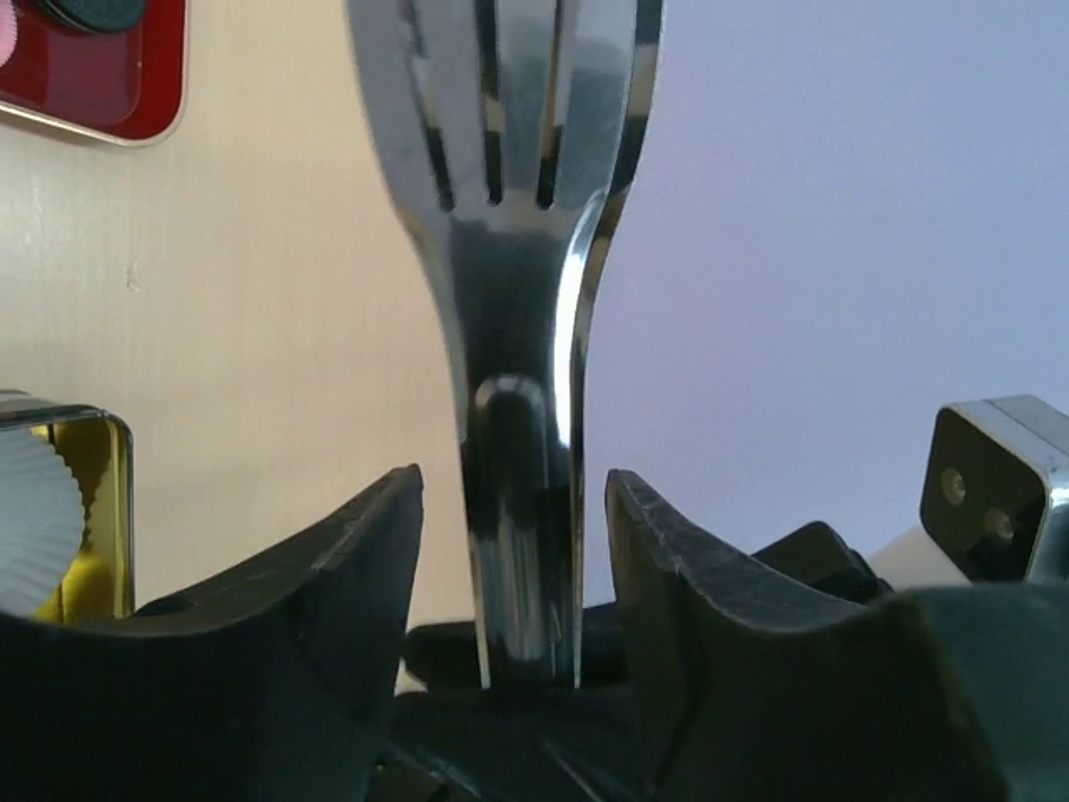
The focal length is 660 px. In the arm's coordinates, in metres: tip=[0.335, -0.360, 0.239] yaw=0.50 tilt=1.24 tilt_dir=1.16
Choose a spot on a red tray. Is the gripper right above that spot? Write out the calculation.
Red tray: at (102, 87)
Spot straight below the gripper: (31, 403)
Error right in the image ≈ 0.065 m
Error up in the image ≈ 0.113 m
Image right, in the arm's axes = (cos(yaw), sin(yaw)) = (cos(0.50), sin(0.50)) = (0.878, 0.479)
Image up, in the arm's axes = (-sin(yaw), cos(yaw)) = (-0.479, 0.878)
Move = error right * image right + error up * image up = 0.065 * (0.878, 0.479) + 0.113 * (-0.479, 0.878) = (0.003, 0.130) m
Goal = tip + move = (0.335, -0.360) + (0.003, 0.130) = (0.338, -0.230) m
Distance to move = sqrt(0.003^2 + 0.130^2) = 0.130 m
Lined up (within 0.02 m)? 0.130 >= 0.02, so no
